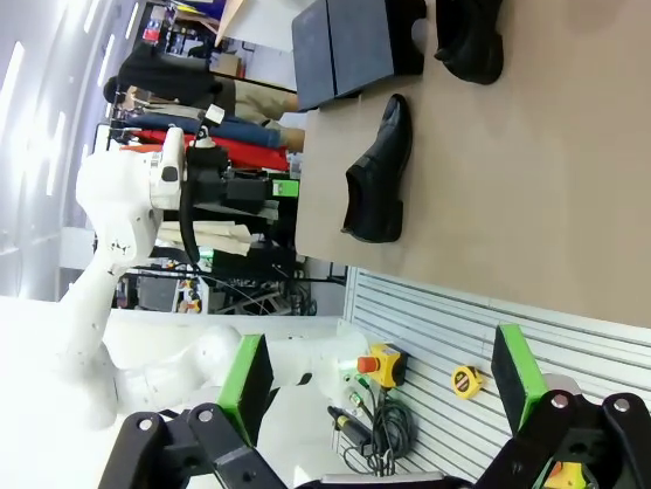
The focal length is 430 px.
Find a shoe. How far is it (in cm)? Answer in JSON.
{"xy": [375, 205], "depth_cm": 71.6}
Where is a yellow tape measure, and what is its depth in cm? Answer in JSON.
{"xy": [465, 378], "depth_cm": 73.2}
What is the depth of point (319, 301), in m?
3.088
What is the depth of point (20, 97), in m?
3.165
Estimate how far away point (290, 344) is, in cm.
96.0
